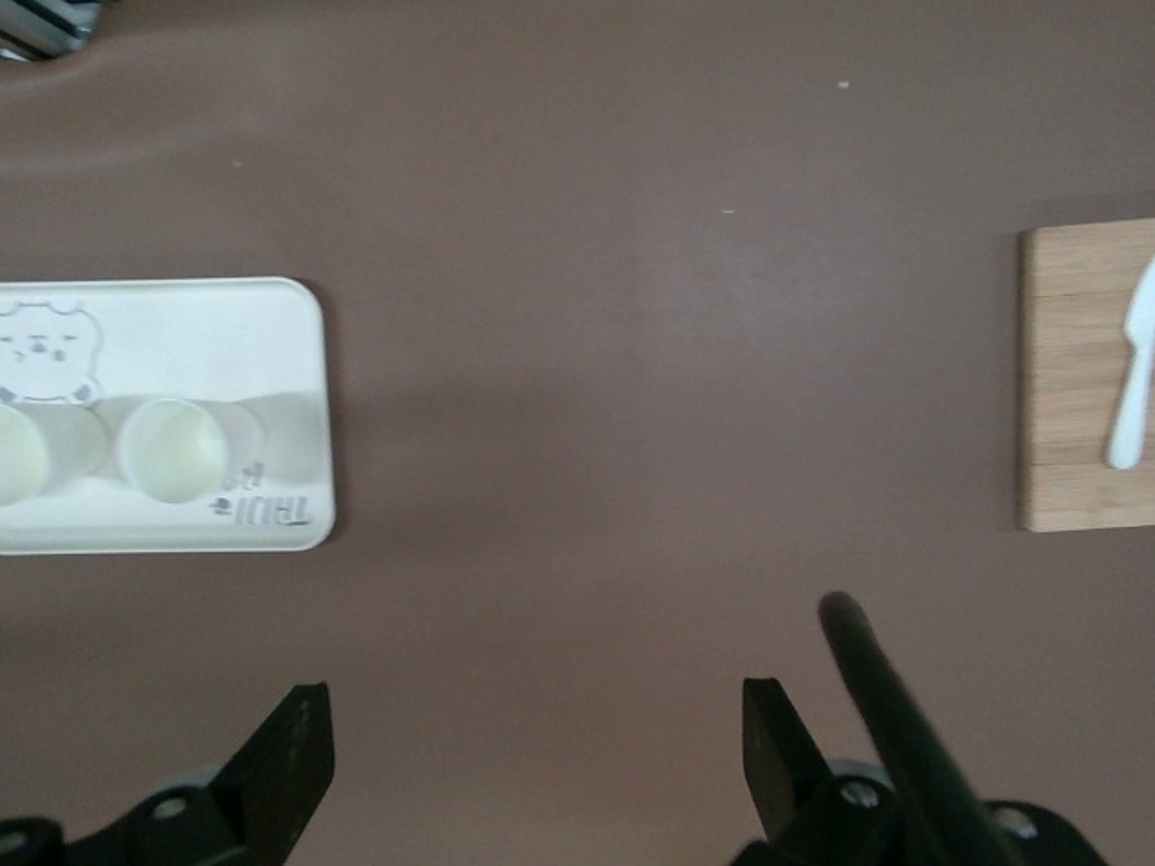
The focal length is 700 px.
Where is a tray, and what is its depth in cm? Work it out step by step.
Location: (203, 341)
Opposite edges: (165, 281), (168, 551)
Span in pixels = √((168 - 165)² + (551 - 281)²) = 270 px
Physical span ≈ 22.3 cm
Depth = focal length × physical span / span in pixels = 700 × 22.3 / 270 = 57.8 cm
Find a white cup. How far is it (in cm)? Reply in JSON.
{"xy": [49, 442], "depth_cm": 49.6}
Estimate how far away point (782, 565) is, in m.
0.574
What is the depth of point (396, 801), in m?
0.611
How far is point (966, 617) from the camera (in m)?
0.576
